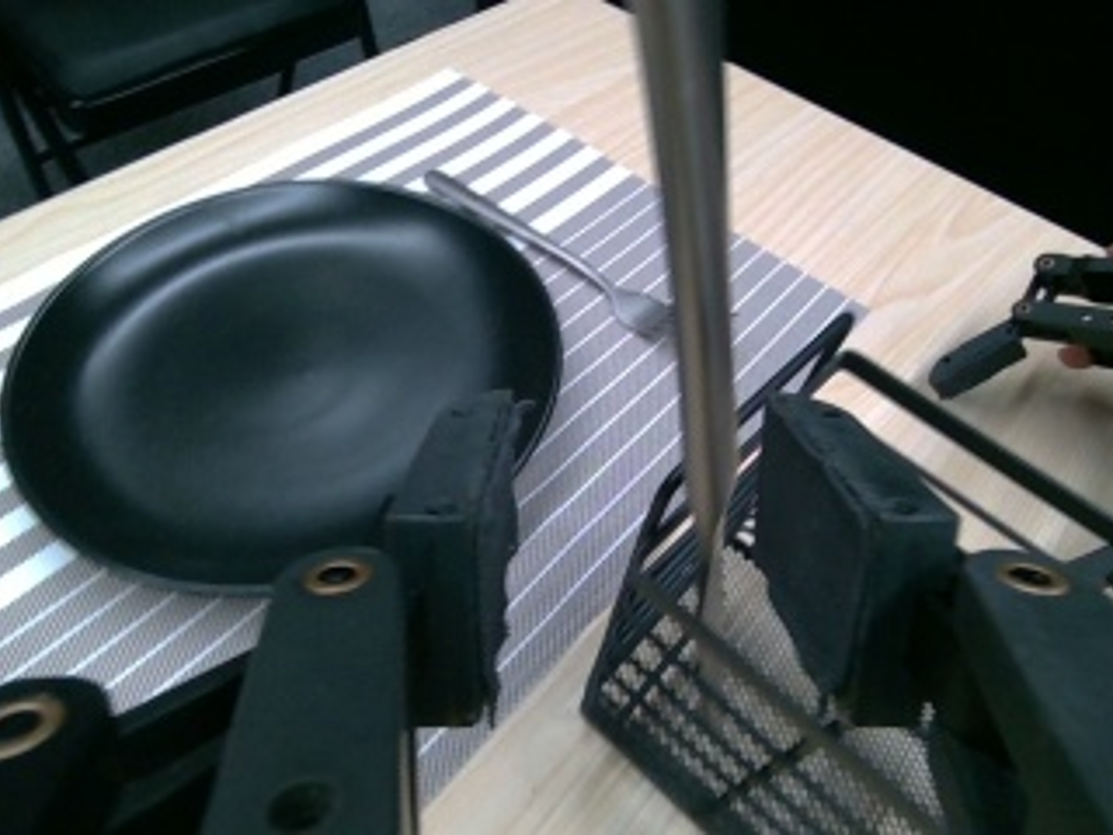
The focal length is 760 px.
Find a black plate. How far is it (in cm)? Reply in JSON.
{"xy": [248, 356], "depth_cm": 31.6}
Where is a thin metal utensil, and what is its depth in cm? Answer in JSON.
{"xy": [641, 311], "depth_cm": 35.6}
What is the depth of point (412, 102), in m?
0.450
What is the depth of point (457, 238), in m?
0.346
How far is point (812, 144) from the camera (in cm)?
45.3
